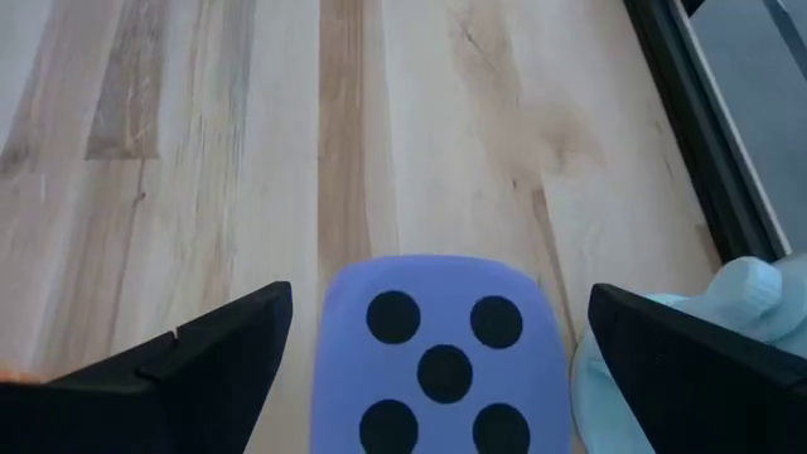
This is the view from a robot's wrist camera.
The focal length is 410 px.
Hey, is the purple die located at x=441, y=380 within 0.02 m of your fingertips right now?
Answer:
no
